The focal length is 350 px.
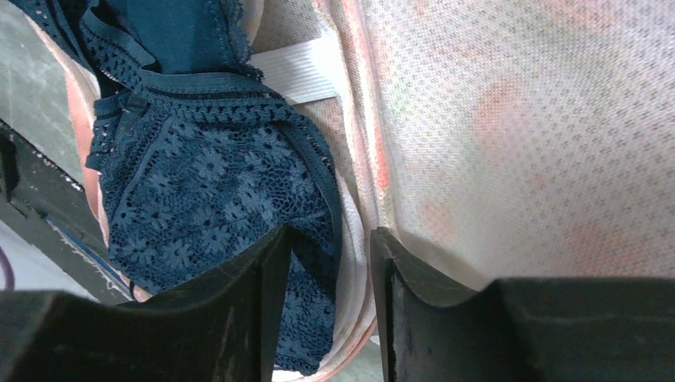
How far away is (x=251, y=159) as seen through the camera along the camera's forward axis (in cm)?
14.4

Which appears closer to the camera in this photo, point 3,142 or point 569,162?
point 569,162

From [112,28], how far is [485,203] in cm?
17.0

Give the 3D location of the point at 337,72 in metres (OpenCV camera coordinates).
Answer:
(-0.003, -0.045, 0.132)

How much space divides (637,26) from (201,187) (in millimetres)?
171

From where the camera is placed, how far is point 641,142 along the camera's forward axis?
11.0cm

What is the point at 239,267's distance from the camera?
9.3 centimetres

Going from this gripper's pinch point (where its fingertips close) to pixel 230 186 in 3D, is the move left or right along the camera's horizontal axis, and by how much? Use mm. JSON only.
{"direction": "left", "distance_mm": 45}

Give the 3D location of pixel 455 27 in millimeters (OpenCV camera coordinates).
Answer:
(38, -56, 118)

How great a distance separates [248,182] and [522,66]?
113 millimetres

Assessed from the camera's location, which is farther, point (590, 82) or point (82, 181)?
point (82, 181)

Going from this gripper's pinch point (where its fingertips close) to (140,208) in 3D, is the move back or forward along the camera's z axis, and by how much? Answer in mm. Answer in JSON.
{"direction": "forward", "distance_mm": 27}

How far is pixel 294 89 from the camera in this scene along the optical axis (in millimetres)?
141

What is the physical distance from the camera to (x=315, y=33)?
0.133 m

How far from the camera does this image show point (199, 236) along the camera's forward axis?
17.3cm

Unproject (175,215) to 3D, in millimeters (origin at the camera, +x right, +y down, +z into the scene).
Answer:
(-84, 13, 173)

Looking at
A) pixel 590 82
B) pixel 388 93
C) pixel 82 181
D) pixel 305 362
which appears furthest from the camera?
pixel 82 181

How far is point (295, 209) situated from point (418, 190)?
0.172 feet

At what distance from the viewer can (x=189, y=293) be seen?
7.5cm

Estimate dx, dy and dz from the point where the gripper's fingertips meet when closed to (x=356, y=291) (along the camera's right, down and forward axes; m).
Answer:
(0.011, 0.028, 0.008)

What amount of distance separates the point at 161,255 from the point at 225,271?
0.362 ft

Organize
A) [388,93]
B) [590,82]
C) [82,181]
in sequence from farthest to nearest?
[82,181], [388,93], [590,82]

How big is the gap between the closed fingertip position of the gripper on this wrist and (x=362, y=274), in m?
0.025

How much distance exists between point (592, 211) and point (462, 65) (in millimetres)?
70

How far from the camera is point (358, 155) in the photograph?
0.141m

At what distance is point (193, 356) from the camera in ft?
0.182
